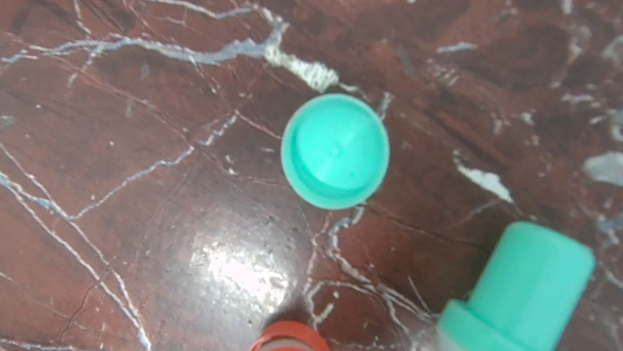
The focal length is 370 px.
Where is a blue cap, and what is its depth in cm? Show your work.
Position in the image: (336, 144)
Endpoints: (281, 151), (389, 151)
Apparent size = 389 - 281 = 108 px
Actual size ~ 2.7 cm
Depth = focal length * actual size / apparent size = 370 * 2.7 / 108 = 9.3 cm
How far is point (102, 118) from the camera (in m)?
0.115
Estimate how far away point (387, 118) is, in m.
0.096
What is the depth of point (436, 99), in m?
0.092
